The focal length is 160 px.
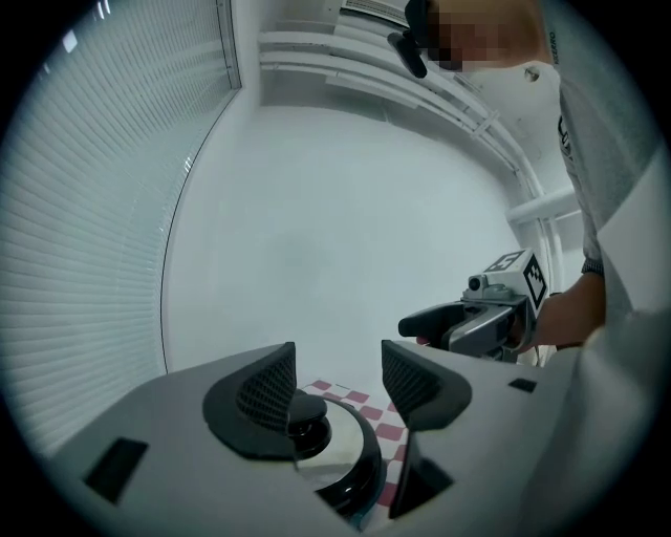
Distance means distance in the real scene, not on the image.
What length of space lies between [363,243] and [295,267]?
36.9 cm

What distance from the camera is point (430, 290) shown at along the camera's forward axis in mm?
871

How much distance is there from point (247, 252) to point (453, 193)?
153.1 centimetres

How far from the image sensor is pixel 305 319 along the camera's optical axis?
708 millimetres

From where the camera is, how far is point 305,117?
0.891 meters

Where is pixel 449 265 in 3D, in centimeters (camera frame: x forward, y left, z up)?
(93.3, -75.8, -0.9)

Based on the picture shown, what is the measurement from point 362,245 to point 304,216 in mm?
334

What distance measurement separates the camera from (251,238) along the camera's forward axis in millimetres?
709

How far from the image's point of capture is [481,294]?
0.145m

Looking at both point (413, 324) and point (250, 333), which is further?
point (250, 333)

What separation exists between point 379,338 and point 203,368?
0.829 metres

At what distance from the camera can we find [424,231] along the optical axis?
36.44 inches

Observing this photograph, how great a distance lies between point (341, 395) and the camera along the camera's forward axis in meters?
0.540

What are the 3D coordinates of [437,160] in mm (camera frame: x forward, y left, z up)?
(1102, -889, 909)

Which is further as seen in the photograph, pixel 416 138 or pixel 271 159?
pixel 416 138

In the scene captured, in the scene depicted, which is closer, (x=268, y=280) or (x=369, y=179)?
(x=268, y=280)

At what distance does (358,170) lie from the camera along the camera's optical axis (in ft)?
2.926
